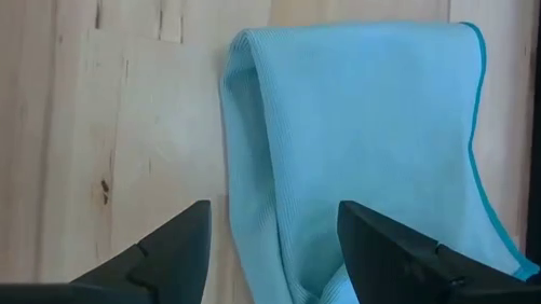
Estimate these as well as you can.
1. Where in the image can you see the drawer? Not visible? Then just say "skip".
skip
